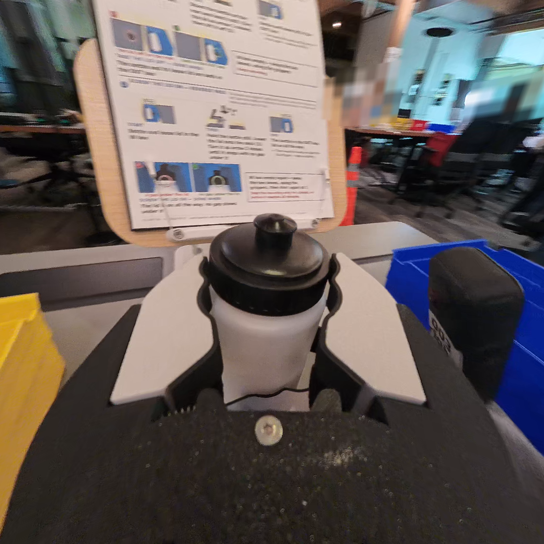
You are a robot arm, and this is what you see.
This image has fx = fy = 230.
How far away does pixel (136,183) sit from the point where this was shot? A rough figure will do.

That's 11 in.

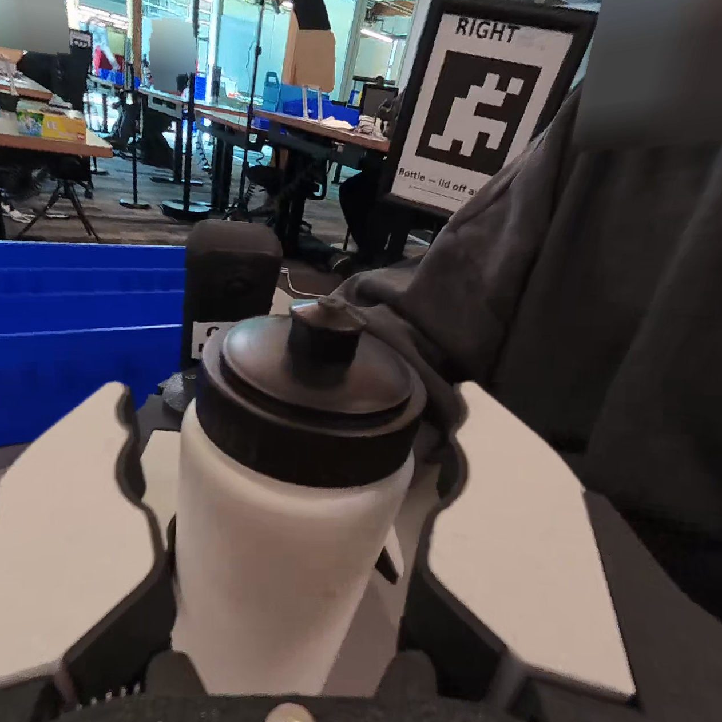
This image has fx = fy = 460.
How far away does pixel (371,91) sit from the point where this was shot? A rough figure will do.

That's 139 in.

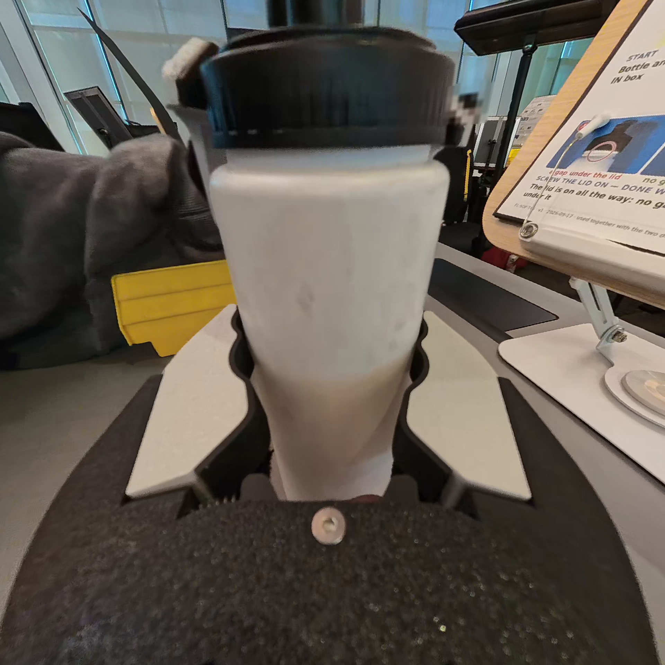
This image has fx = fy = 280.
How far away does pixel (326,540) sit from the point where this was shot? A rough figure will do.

That's 2 in.

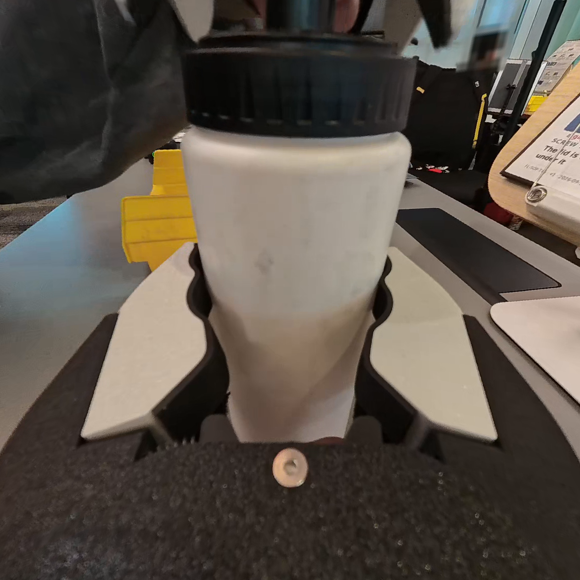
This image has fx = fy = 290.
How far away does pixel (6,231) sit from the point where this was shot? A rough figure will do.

That's 73 in.

